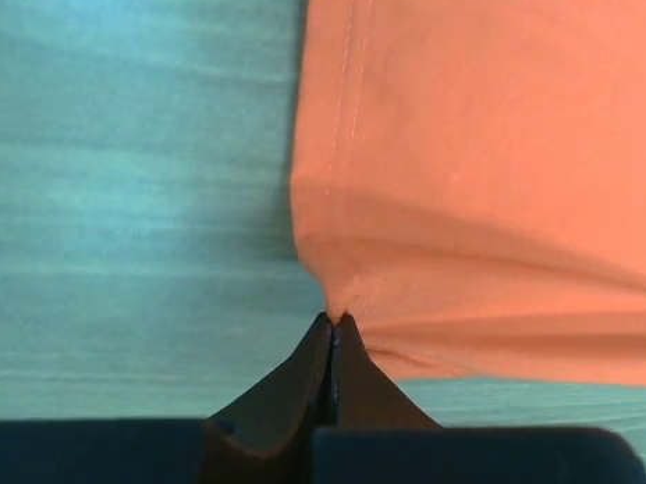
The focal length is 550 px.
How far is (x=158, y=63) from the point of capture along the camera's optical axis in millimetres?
164

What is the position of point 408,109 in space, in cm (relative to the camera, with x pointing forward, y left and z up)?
(17.4, -2.8, 4.2)

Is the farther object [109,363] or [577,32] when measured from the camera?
[109,363]

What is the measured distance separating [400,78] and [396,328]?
0.088m

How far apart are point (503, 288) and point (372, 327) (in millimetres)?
52

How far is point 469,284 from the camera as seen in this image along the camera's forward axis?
0.649 feet

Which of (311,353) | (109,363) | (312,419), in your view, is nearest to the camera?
(312,419)

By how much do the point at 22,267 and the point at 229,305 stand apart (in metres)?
0.067

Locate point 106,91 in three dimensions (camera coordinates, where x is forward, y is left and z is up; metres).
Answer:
(0.166, 0.064, 0.045)

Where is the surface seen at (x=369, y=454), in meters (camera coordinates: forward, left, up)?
(0.032, -0.003, -0.012)

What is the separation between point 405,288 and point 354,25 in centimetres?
8.9

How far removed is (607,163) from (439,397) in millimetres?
113

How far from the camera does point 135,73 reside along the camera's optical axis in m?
0.165

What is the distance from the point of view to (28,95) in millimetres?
164

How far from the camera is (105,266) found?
0.610 feet

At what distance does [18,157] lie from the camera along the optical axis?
170 mm

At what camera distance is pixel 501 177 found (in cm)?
18.5

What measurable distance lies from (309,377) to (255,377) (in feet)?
0.391

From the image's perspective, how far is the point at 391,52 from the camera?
16.8cm

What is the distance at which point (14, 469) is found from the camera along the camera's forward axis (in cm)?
3.3

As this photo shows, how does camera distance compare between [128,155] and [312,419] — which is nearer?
[312,419]

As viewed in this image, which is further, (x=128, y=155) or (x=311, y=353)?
(x=128, y=155)

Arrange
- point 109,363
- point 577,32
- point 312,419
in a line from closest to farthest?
point 312,419 → point 577,32 → point 109,363
